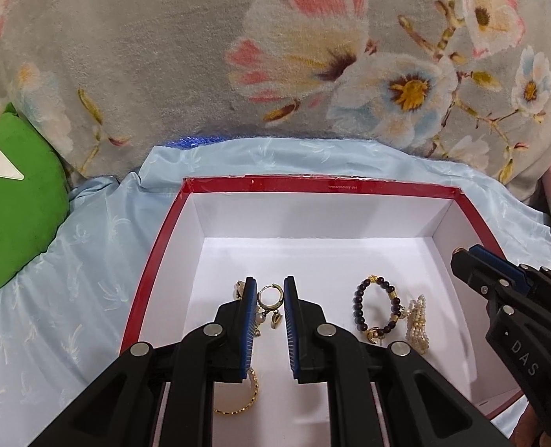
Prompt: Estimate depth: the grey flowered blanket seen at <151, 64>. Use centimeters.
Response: 23.0 centimeters

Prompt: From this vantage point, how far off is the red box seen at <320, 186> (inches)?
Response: 9.4 inches

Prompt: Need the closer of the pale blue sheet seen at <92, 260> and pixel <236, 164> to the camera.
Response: the pale blue sheet seen at <92, 260>

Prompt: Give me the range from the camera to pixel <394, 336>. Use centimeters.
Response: 20.3 centimeters

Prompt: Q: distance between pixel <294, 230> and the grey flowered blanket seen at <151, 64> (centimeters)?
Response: 28.2 centimeters

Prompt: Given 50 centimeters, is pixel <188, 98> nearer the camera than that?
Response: yes

